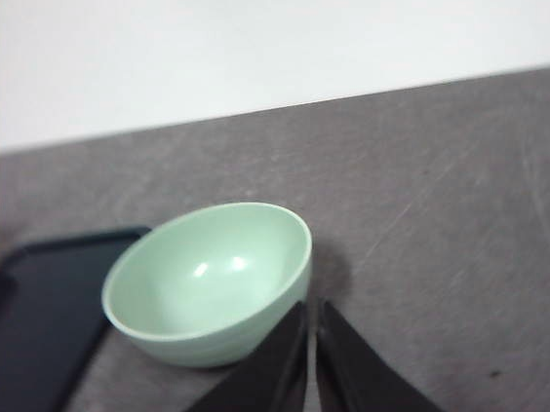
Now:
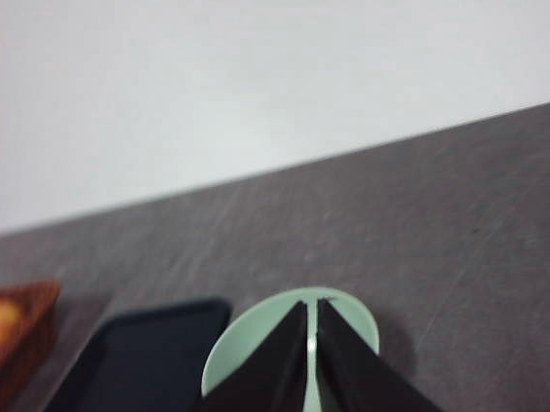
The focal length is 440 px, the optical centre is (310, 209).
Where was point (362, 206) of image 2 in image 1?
[313, 150]
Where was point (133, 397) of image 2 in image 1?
[30, 316]
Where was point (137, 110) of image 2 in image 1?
[77, 36]
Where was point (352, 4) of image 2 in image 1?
out of view
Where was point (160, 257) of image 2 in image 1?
[87, 190]
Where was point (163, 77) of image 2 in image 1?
[109, 0]
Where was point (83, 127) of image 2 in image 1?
[16, 50]
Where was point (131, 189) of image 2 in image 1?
[65, 127]
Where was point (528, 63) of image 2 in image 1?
[491, 26]
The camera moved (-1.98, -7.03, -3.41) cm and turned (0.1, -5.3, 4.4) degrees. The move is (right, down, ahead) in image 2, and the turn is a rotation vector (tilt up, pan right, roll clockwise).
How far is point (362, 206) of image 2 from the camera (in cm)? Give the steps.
Same point in image 1: (313, 150)
Lens distortion: small
Corrected for the turn = (313, 150) rotated by (-0.1, 5.3, -4.4) degrees = (349, 149)
Disparity in y = 149 - 206 = -57 px
Pixels from centre = 149 - 209 = -60 px
Depth = (focal length × move down - pixels from centre × move ahead) / disparity = (440 × (-7.03) - (-60) × (-3.41)) / (-57) = (-3093.2 - 204.6) / (-57) = -3297.8 / (-57) = 57.9 cm
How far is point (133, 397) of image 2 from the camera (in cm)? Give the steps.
Same point in image 1: (30, 316)
Lens distortion: small
Corrected for the turn = (30, 316) rotated by (-0.1, 5.3, -4.4) degrees = (92, 330)
Disparity in y = 330 - 397 = -67 px
Pixels from centre = 330 - 209 = 121 px
Depth = (focal length × move down - pixels from centre × move ahead) / disparity = (440 × (-7.03) - 121 × (-3.41)) / (-67) = (-3093.2 - (-412.61)) / (-67) = -2680.59 / (-67) = 40.0 cm
